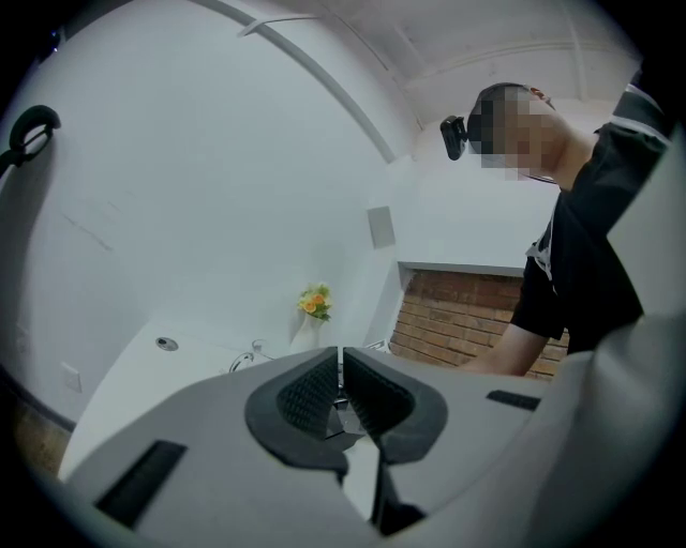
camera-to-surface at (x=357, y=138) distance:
0.75 meters
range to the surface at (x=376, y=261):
0.82 meters
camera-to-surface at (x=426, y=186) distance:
0.87 meters
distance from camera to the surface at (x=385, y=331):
0.77 meters
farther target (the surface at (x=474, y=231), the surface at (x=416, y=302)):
the surface at (x=416, y=302)
